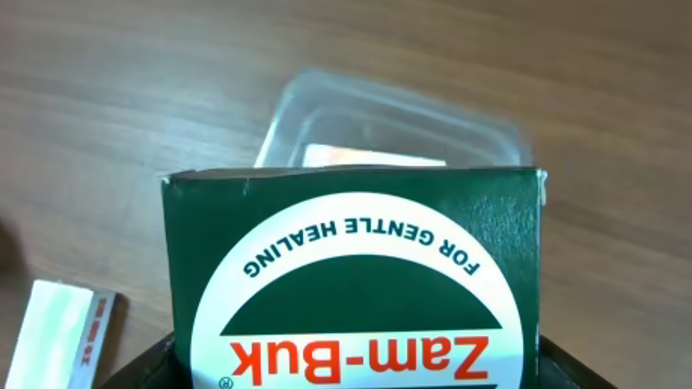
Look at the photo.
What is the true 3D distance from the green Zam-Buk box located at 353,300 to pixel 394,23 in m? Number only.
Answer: 0.32
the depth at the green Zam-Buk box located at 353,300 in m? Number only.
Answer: 0.08
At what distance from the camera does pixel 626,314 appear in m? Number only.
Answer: 0.30
